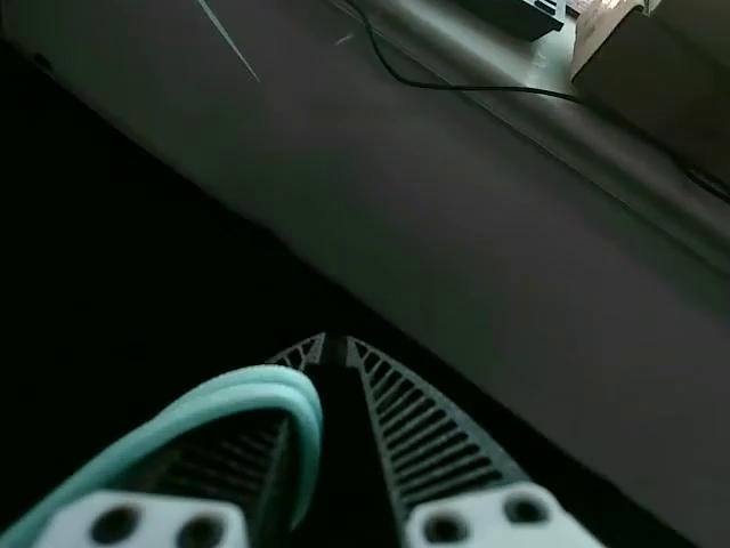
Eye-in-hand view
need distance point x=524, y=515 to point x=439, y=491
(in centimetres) About 1.4 centimetres.
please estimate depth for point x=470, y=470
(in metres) About 0.090 metres.
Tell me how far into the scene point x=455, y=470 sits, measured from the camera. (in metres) About 0.091 metres.
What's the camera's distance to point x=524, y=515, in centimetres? About 7.9 centimetres.
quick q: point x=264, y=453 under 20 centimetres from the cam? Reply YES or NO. YES.
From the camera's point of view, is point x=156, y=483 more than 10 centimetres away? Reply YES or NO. NO.
